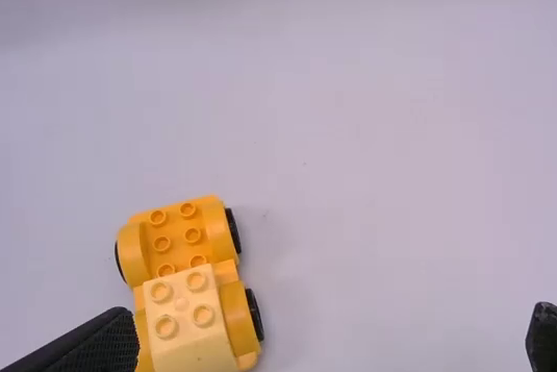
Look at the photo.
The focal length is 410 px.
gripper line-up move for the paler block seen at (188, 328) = Left 0.061 m, down 0.063 m
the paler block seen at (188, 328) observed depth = 0.176 m
